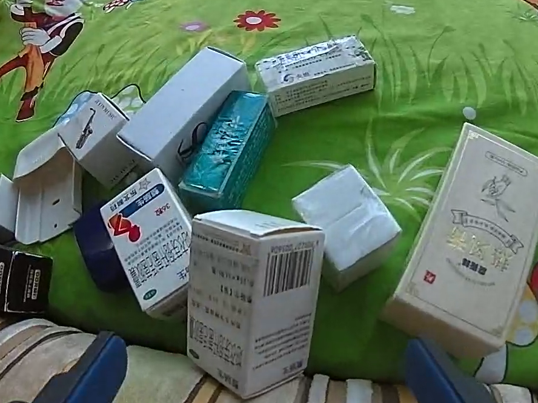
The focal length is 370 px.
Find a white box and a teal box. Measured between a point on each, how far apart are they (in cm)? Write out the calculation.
White box: at (255, 267), depth ≈ 12.7 cm
Teal box: at (215, 180), depth ≈ 19.1 cm
Gap across the image ≈ 4.5 cm
Depth gap = 19.1 - 12.7 = 6.4 cm
Total distance = √(gap across the image² + depth gap²) = √(4.5² + 6.4²) = 7.8 cm
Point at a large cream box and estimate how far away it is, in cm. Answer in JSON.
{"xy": [458, 292], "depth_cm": 13.1}
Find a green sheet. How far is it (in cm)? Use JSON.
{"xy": [495, 11], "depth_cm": 25.2}
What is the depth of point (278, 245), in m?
0.132
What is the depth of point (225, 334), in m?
0.141
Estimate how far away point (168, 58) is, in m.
0.284
